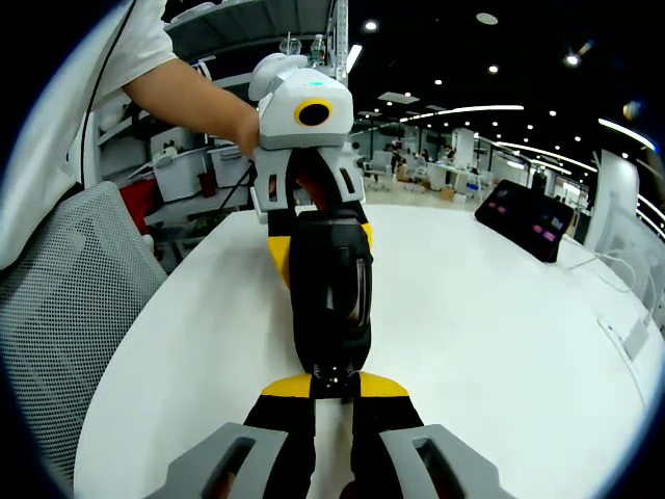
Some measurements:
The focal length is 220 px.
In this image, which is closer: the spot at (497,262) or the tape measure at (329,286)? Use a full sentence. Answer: Between the spot at (497,262) and the tape measure at (329,286), the one that comes first in depth is the tape measure at (329,286).
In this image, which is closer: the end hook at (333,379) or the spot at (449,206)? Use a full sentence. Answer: Between the end hook at (333,379) and the spot at (449,206), the one that comes first in depth is the end hook at (333,379).
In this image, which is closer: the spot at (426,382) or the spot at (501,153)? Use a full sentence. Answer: Between the spot at (426,382) and the spot at (501,153), the one that comes first in depth is the spot at (426,382).
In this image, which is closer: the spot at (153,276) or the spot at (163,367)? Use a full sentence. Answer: Between the spot at (153,276) and the spot at (163,367), the one that comes first in depth is the spot at (163,367).
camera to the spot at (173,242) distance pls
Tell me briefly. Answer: The camera depth at the spot at (173,242) is 1244 mm.
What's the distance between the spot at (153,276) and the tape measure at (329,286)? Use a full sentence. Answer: The direct distance between the spot at (153,276) and the tape measure at (329,286) works out to 254 mm.
